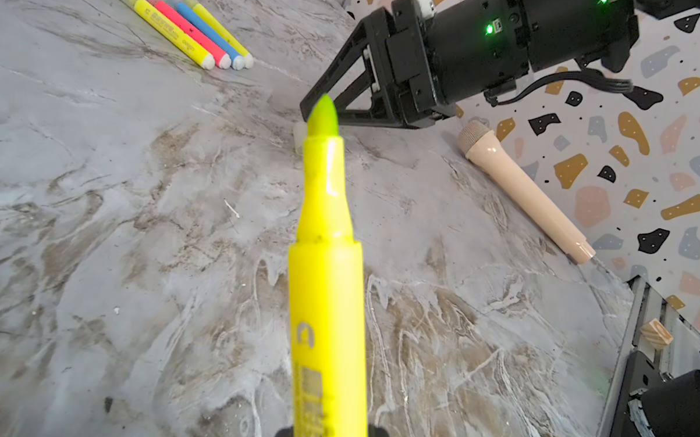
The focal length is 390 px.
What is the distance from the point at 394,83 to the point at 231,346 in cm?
18.4

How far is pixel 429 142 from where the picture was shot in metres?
0.560

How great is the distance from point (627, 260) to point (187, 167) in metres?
0.657

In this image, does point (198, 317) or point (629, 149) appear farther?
point (629, 149)

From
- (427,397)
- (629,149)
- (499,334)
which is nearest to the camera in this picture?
(427,397)

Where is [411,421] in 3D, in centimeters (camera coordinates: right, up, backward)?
(4.0, -12.6, -25.8)

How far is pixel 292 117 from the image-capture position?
42.8cm

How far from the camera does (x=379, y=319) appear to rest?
0.301 m

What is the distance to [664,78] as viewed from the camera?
0.560 m

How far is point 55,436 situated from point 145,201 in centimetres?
14.2

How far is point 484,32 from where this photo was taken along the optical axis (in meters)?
0.248

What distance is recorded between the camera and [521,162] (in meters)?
0.694

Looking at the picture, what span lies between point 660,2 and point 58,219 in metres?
0.347

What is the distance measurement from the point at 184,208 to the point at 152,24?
0.237 m

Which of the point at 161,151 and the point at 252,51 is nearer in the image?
the point at 161,151

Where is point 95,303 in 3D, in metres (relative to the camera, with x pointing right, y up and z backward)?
(-0.139, -0.043, -0.208)

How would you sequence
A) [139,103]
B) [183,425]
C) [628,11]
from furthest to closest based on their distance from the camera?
[139,103]
[628,11]
[183,425]

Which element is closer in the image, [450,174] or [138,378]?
[138,378]

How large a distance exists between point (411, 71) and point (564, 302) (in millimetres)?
343

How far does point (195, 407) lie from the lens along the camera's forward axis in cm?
19.9

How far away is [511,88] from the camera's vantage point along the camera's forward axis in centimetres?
26.6

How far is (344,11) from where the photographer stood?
759 millimetres

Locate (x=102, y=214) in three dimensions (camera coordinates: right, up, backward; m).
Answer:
(-0.157, 0.002, -0.244)
